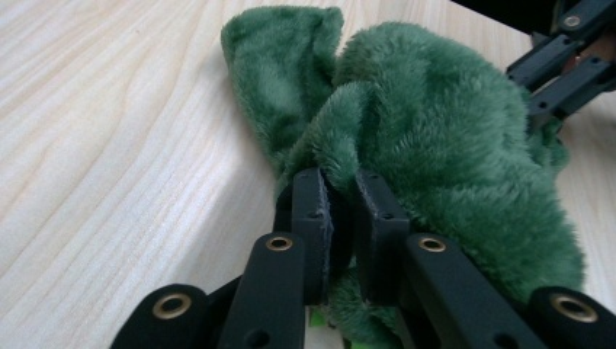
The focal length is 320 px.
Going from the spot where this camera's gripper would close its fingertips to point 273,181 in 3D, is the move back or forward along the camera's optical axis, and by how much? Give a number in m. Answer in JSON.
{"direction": "forward", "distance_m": 0.052}

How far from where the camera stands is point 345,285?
9.4 cm

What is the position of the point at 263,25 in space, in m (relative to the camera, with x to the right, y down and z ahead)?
(-0.024, -0.081, 0.171)

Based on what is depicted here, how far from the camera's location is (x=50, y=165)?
0.14 m

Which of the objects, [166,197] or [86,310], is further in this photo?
[166,197]

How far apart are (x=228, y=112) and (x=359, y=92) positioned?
0.10 meters

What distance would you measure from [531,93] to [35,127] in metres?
0.23

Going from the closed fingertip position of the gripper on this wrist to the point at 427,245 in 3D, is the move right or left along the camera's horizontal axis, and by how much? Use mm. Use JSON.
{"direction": "right", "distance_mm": 18}

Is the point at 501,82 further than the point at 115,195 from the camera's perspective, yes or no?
No

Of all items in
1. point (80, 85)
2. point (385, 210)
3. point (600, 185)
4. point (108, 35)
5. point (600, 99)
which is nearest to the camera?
point (385, 210)

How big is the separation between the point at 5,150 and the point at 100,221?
0.184 ft

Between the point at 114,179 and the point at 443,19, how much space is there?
1.006 ft

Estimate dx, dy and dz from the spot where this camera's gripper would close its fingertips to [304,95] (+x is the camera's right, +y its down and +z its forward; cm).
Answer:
(-1.2, -5.0, 5.4)

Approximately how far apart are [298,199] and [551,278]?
0.213 feet

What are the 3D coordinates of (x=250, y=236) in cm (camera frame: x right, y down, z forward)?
(-2.7, 2.9, 14.7)

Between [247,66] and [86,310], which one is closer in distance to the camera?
[86,310]

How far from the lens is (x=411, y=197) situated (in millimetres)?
93

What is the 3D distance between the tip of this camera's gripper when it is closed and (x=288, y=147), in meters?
0.05

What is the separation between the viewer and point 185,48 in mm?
198

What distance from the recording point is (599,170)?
9.29 inches

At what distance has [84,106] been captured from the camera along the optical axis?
0.16 metres

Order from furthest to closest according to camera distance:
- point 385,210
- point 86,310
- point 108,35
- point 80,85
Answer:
point 108,35
point 80,85
point 86,310
point 385,210

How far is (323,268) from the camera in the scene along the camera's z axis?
0.253ft

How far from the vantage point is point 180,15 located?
0.699ft

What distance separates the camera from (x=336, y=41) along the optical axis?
17.1 centimetres

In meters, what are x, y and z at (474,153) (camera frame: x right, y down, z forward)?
(0.054, -0.007, 0.102)
